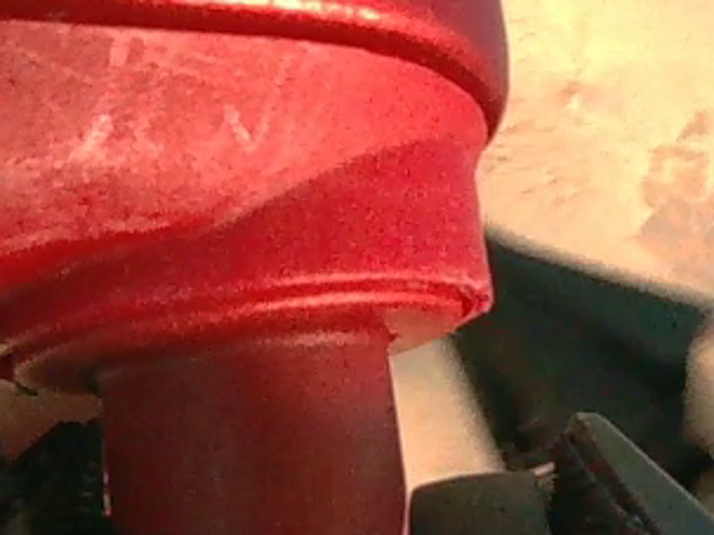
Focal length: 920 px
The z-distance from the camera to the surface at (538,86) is 18.4 inches.
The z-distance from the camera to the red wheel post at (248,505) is 3.1 inches.
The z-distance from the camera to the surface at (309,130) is 2.9 inches.
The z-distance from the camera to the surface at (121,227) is 2.7 inches.
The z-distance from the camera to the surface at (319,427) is 3.2 inches.
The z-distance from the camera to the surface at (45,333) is 2.8 inches.
